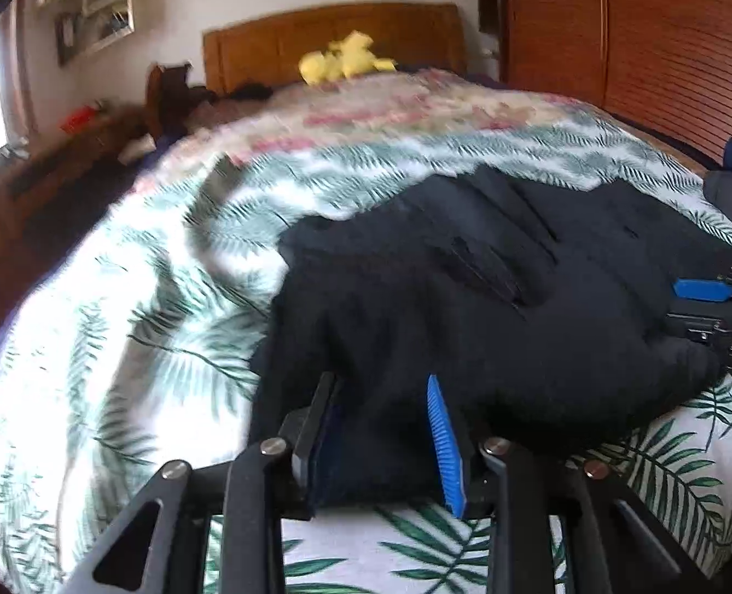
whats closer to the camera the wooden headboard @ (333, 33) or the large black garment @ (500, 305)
The large black garment is nearer.
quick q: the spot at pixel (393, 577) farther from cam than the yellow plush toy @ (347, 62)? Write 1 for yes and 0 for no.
0
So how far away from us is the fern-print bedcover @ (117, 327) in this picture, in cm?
Roughly 24.1 centimeters.
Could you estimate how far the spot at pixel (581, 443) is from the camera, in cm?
That's 12.8 centimeters.
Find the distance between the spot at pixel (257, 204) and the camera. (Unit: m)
It's roughly 0.440 meters from the lens.
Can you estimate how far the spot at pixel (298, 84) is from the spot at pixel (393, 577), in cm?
Just about 172.7 centimeters.
